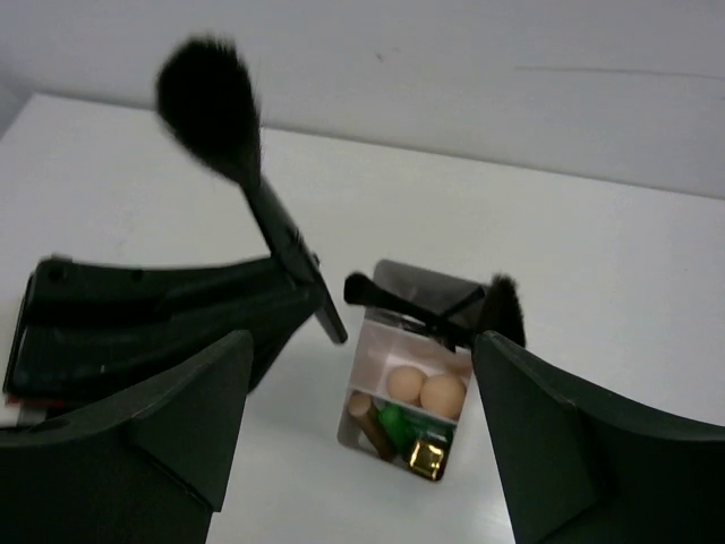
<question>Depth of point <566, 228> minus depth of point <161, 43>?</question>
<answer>About -0.073 m.</answer>
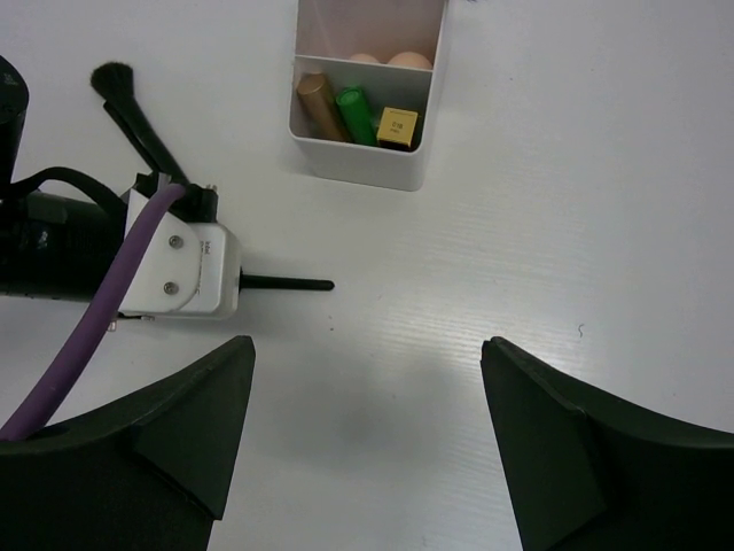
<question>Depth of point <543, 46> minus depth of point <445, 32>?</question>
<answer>About 0.089 m.</answer>
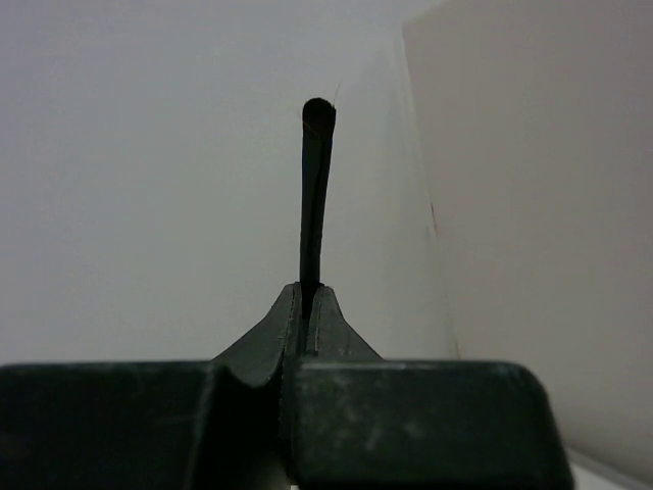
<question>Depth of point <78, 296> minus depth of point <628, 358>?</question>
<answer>About -0.075 m.</answer>
